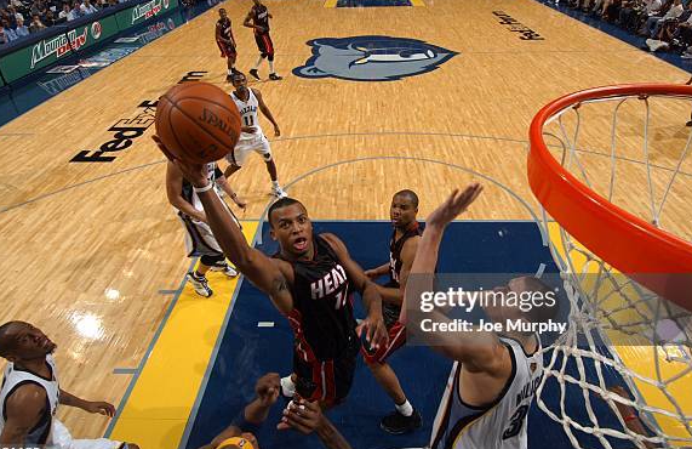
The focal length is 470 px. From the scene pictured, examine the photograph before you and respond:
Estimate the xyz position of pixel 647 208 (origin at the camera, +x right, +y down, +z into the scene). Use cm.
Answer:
(368, -20, 577)

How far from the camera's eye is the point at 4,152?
784cm

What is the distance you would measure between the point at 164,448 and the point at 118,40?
603 inches

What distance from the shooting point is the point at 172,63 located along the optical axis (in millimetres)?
12402

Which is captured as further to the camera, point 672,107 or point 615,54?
point 615,54

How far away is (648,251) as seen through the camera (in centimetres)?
148

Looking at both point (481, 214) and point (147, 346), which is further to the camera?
point (481, 214)

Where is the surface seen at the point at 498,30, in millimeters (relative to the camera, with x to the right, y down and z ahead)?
(4762, -6029, 14751)

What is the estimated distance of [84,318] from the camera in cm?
442

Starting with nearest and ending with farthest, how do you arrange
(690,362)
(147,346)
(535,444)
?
(690,362)
(535,444)
(147,346)

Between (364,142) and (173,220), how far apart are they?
3391 mm

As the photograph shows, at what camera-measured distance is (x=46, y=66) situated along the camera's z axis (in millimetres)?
12237

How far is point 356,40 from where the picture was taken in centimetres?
1390

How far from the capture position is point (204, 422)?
3.40 meters

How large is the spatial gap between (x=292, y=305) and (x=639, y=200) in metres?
5.20

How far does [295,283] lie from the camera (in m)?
2.59

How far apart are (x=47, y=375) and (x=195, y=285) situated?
2.08 meters

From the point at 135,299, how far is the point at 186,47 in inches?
447

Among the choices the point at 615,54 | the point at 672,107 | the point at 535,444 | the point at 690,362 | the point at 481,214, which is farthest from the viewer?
the point at 615,54

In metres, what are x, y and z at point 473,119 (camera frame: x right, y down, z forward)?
(2.32, -1.91, 8.62)

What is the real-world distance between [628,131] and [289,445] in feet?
24.3

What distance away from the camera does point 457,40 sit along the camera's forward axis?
13.9 metres

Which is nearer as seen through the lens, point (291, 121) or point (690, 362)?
point (690, 362)
